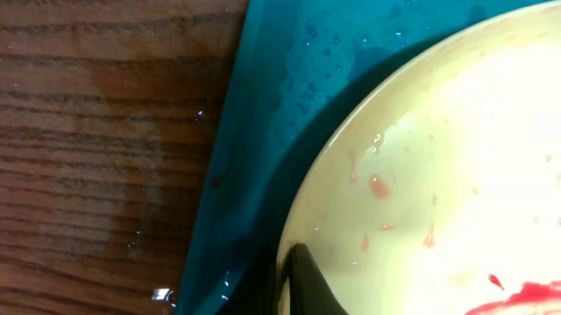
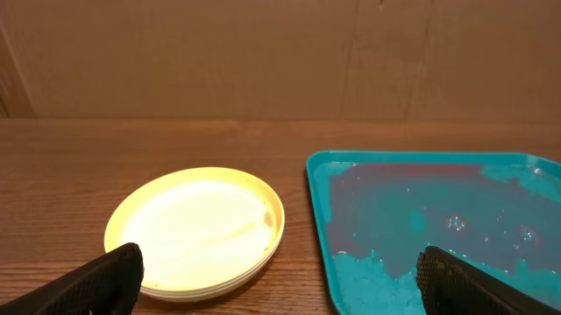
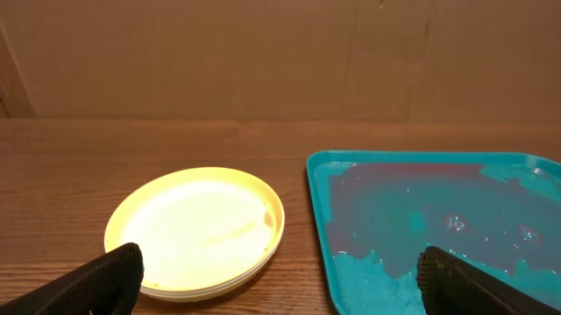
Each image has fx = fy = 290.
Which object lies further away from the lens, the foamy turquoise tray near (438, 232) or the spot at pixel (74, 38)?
The spot at pixel (74, 38)

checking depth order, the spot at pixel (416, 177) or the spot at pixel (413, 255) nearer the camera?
The spot at pixel (413, 255)

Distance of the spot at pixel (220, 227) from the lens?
323 mm

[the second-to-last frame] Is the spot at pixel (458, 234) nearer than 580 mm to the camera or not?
Yes

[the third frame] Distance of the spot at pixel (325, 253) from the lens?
287 mm

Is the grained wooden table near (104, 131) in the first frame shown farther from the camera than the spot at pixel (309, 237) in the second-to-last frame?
No

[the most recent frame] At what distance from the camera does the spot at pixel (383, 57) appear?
566 mm

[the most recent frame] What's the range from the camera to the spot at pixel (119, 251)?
83 mm

